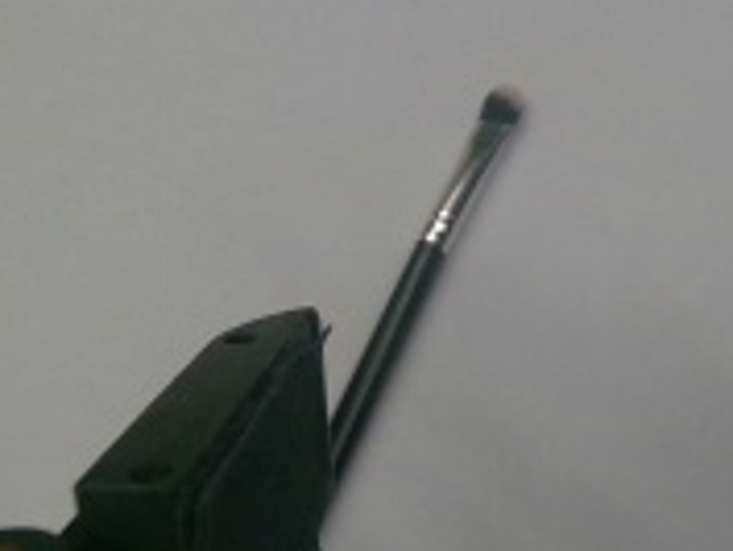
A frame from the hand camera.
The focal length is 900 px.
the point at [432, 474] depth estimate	188 millimeters.
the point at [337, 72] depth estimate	246 millimeters.
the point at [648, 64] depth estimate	236 millimeters.
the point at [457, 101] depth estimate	236 millimeters.
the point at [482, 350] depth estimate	201 millimeters.
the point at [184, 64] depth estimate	252 millimeters.
